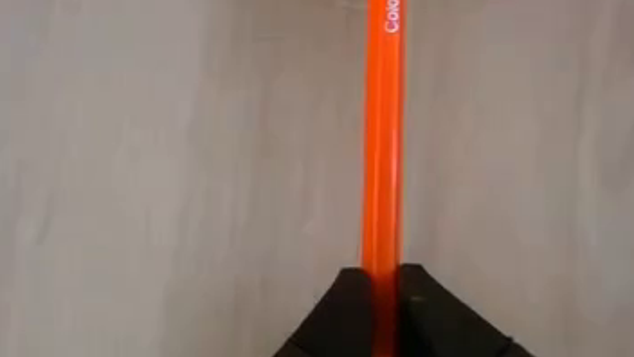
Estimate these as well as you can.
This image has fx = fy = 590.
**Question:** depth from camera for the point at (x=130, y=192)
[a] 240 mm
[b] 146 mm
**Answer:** b

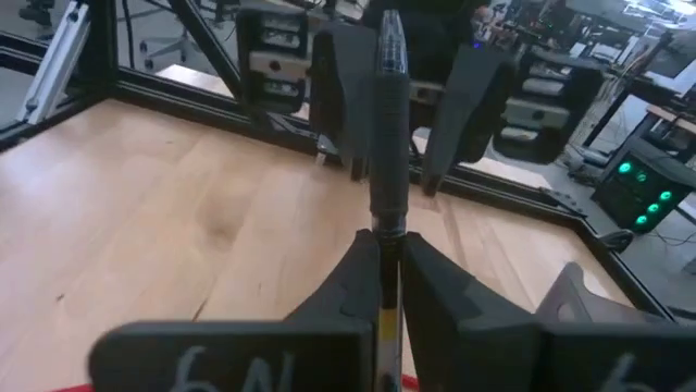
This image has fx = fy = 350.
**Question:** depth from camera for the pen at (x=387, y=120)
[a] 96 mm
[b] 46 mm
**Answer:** a

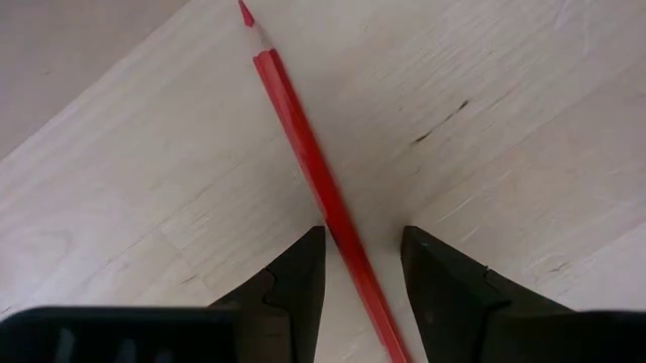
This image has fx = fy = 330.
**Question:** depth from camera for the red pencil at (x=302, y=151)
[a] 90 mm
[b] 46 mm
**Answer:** a

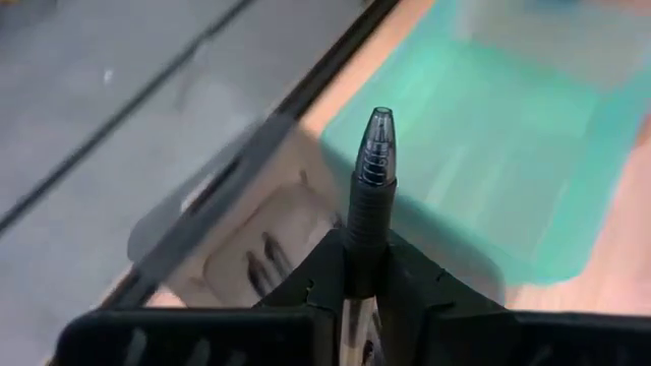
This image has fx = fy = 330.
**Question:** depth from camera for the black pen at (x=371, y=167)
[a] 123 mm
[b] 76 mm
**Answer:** b

